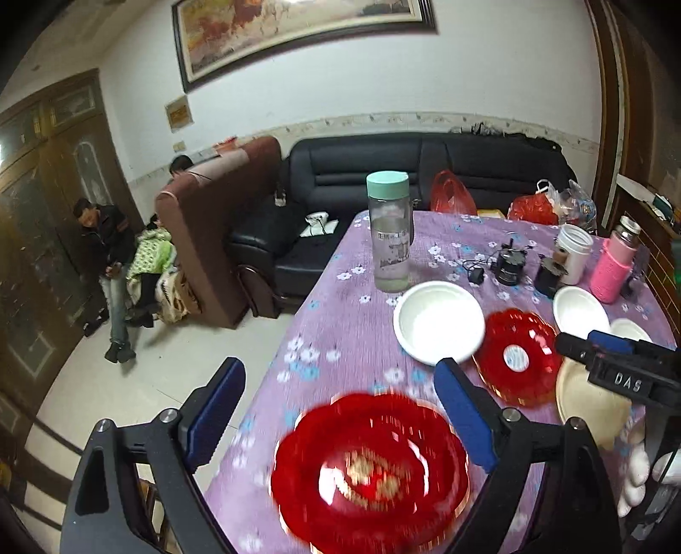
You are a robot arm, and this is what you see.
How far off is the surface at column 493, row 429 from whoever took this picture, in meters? 0.063 m
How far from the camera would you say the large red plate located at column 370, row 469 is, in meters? 0.248 m
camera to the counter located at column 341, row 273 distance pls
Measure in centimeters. 53.0 cm
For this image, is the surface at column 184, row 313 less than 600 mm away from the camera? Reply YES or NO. NO
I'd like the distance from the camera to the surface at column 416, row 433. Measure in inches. 10.3 in
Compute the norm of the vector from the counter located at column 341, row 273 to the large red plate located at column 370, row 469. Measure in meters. 0.370 m
